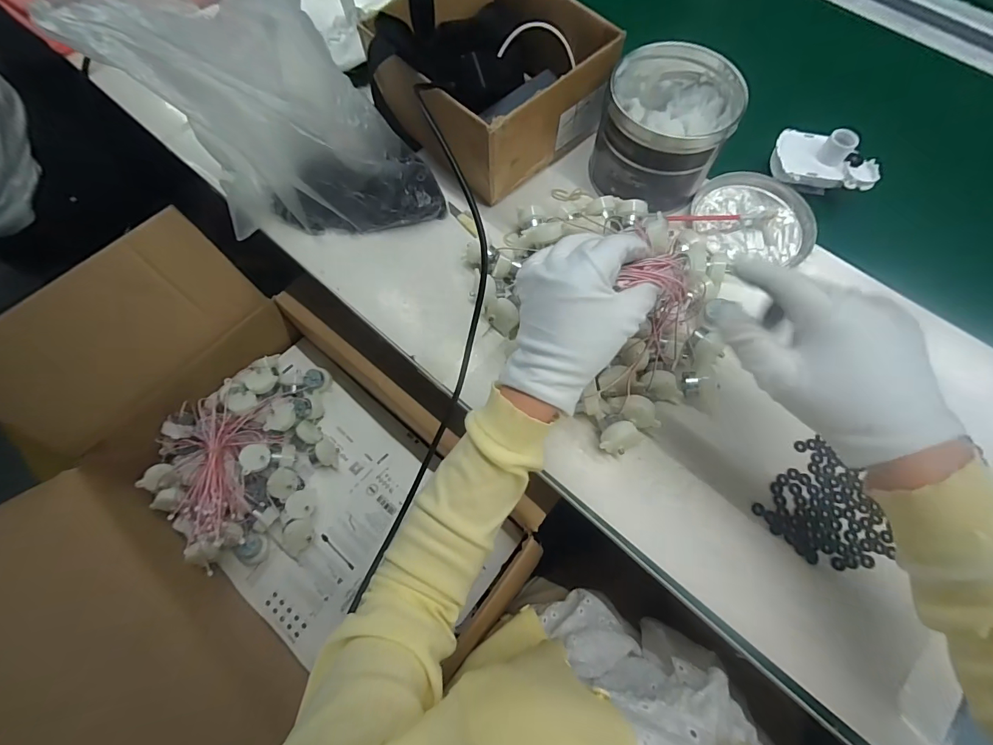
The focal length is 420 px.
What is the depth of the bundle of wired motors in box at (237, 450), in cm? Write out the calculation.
Edges: (253, 361), (253, 565)
True size ≈ 24.4 cm
Apparent size = 565 - 361 = 204 px
Distance = focal length * true size / apparent size = 420 * 24.4 / 204 = 50.2 cm
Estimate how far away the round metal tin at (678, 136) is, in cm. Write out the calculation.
Edges: (704, 46), (648, 209)
True size ≈ 18.1 cm
Apparent size = sqrt((704 - 648)^2 + (209 - 46)^2) = 172 px
Distance = focal length * true size / apparent size = 420 * 18.1 / 172 = 44.2 cm
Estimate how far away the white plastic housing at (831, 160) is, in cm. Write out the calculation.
Edges: (769, 165), (879, 164)
True size ≈ 12.1 cm
Apparent size = sqrt((879 - 769)^2 + (165 - 164)^2) = 110 px
Distance = focal length * true size / apparent size = 420 * 12.1 / 110 = 46.2 cm
